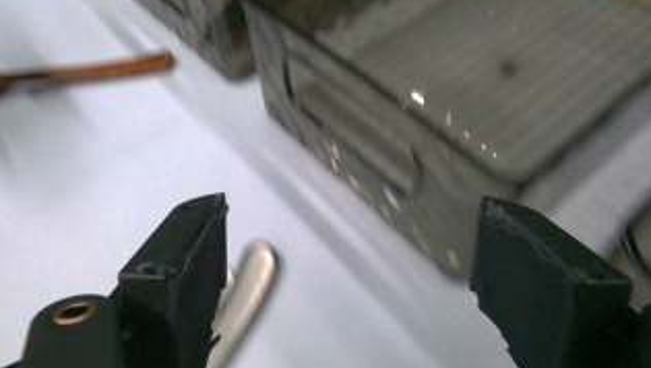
Depth ordering question: the knife seen at column 226, row 331 in front of the spot at pixel column 556, row 11 relative to the camera?
Answer:
Yes.
Give me the range from the camera to the spot at pixel column 470, row 340.
Answer:
About 0.180 meters.
I'm wondering how far the knife seen at column 226, row 331 is from the spot at pixel column 11, row 96.
Answer:
About 0.232 meters.
